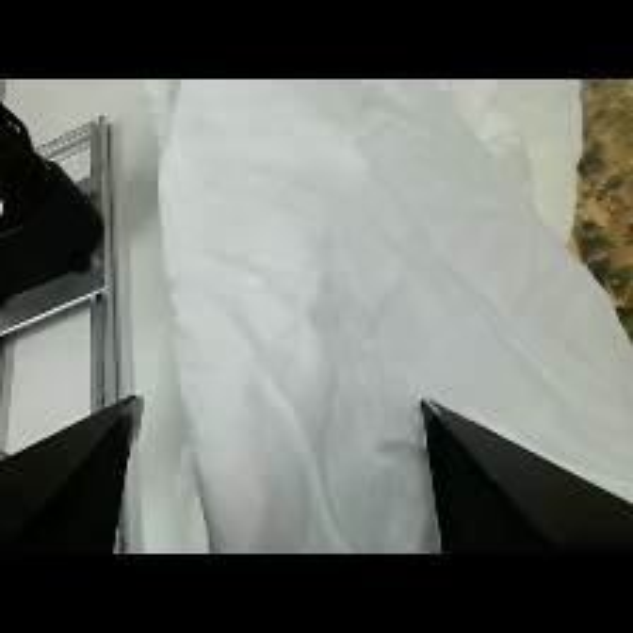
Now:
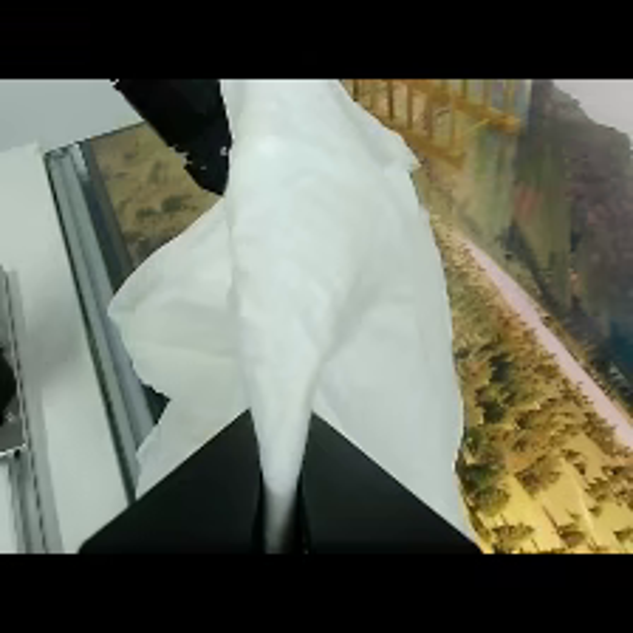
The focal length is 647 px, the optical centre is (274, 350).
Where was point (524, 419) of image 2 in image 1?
out of view
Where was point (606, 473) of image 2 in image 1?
out of view
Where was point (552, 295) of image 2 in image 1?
out of view
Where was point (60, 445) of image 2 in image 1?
[142, 290]
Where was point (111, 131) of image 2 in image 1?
out of view
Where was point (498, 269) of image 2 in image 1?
out of view
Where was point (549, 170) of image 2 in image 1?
out of view
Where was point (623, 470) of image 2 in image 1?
out of view
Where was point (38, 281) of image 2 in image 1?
[138, 129]
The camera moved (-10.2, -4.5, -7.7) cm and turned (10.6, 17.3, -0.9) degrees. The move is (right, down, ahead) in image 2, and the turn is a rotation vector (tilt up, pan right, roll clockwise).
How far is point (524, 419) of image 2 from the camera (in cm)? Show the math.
In image 1: out of view, so can't triangulate
Estimated depth ≈ 62.8 cm
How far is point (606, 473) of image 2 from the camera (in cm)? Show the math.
In image 1: out of view, so can't triangulate
Estimated depth ≈ 58.4 cm
